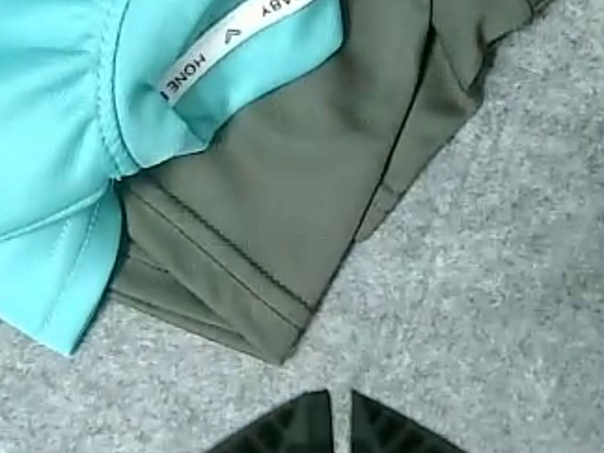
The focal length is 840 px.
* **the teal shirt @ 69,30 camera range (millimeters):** 222
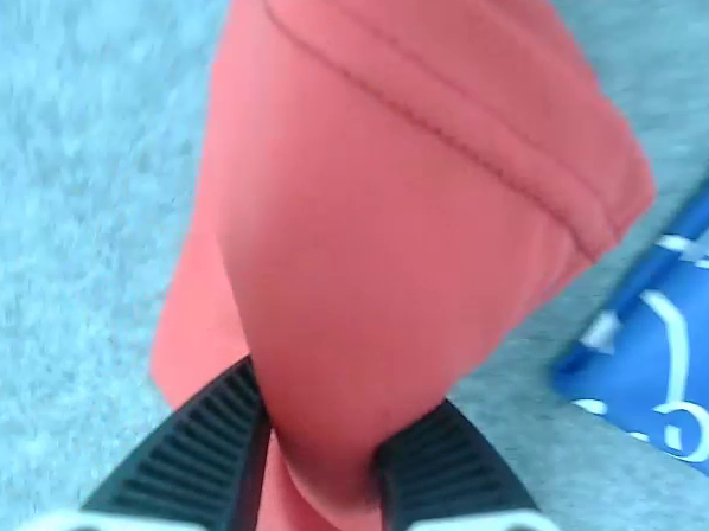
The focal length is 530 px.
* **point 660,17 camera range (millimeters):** 194
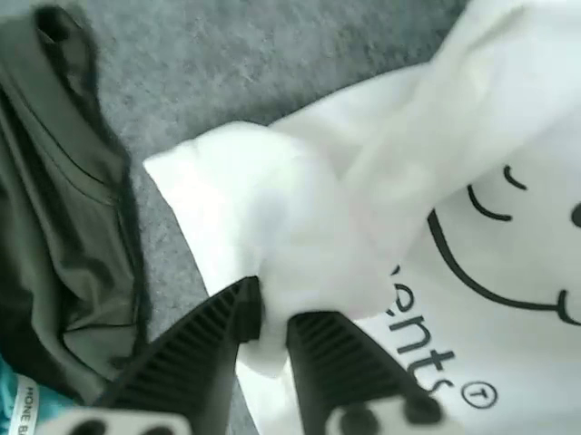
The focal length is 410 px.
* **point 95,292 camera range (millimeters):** 179
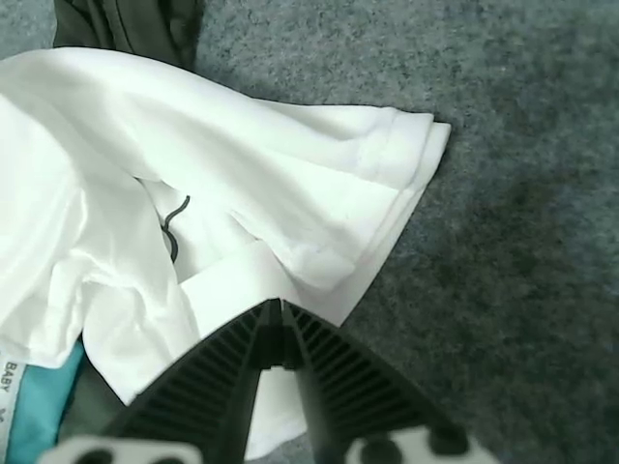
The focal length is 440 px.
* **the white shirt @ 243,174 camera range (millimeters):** 154
